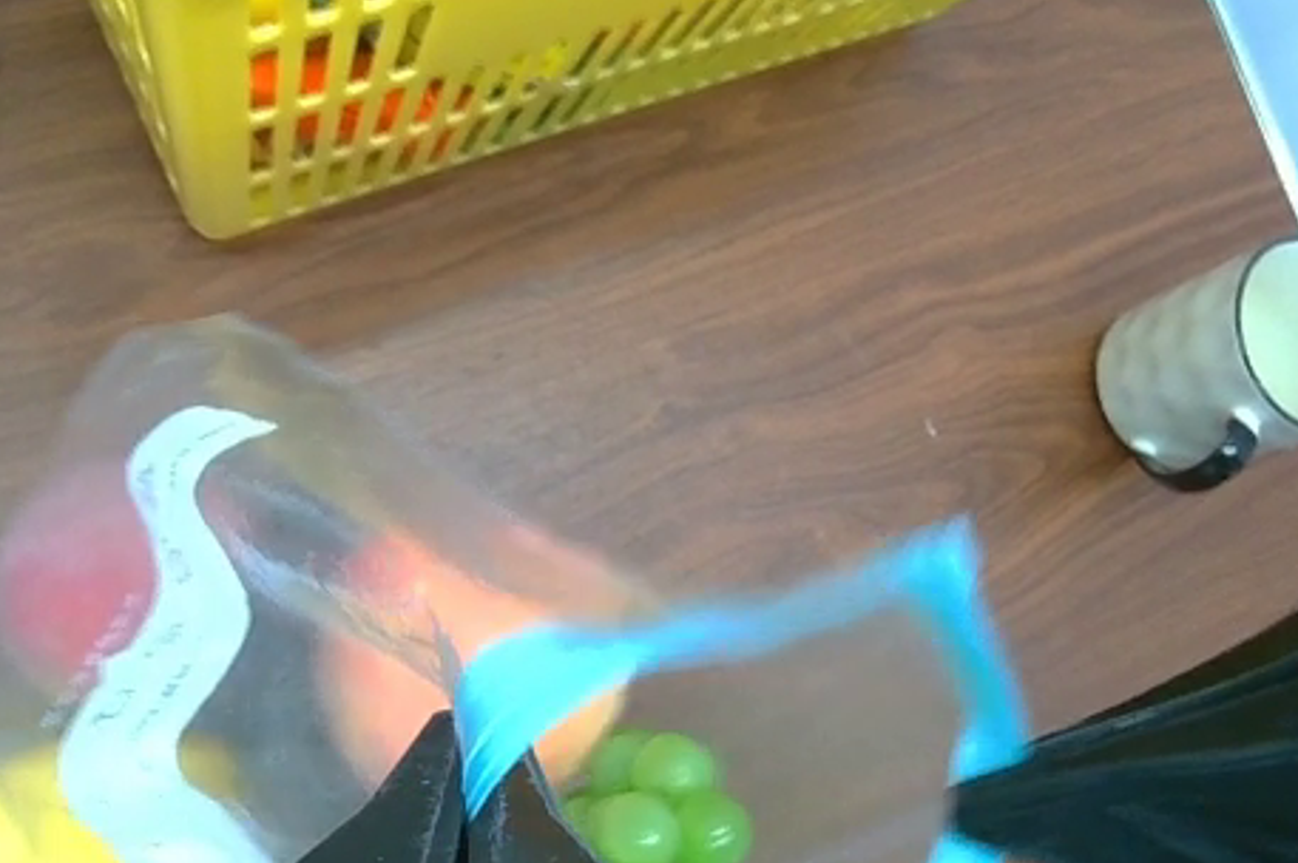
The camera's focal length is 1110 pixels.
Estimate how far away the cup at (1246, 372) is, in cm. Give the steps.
Physical size: about 8.1 cm
Opposite edges: (1208, 275), (1276, 446)
Apparent size = sqrt((1276 - 1208)^2 + (446 - 275)^2) = 184 px
Depth = focal length * physical size / apparent size = 1110 * 8.1 / 184 = 48.9 cm
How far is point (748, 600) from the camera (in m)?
0.47
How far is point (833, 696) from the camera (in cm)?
48.0
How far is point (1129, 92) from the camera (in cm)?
58.1
